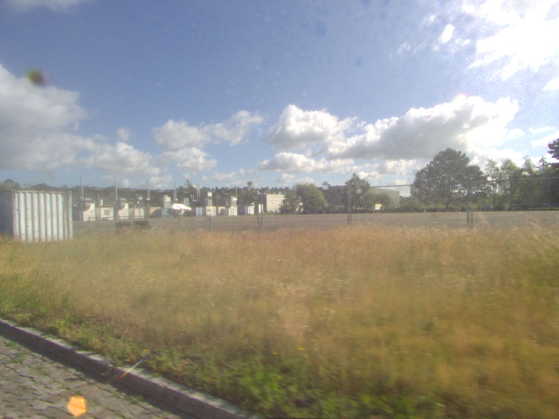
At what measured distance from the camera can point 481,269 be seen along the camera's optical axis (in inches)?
201

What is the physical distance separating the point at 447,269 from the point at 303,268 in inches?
89.8

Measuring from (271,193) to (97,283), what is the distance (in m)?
7.42

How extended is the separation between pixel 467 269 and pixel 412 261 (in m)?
0.82

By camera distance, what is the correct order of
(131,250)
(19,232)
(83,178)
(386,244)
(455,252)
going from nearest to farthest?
(455,252)
(386,244)
(131,250)
(19,232)
(83,178)

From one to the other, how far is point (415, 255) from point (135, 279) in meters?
4.85

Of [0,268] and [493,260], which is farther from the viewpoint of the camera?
[0,268]

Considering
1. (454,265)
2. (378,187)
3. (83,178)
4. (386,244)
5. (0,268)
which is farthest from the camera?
(83,178)

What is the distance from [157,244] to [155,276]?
4685 millimetres

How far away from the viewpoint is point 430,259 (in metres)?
5.86

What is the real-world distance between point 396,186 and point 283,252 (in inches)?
186

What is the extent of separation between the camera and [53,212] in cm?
1743

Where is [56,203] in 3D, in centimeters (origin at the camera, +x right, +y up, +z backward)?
(-1098, 29, -1753)

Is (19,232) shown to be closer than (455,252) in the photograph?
No

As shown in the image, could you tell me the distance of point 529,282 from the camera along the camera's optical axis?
4.16m

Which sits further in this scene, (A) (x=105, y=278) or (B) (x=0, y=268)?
(B) (x=0, y=268)

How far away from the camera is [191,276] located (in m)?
6.34

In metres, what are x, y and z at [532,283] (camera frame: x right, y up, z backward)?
(3.06, -0.86, -3.97)

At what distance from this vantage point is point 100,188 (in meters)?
77.0

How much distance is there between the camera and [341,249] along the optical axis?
20.5 feet

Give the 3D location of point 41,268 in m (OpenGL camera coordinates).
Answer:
(-5.16, -1.24, -7.72)

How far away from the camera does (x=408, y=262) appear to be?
18.5 feet

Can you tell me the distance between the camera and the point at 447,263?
5.36 meters
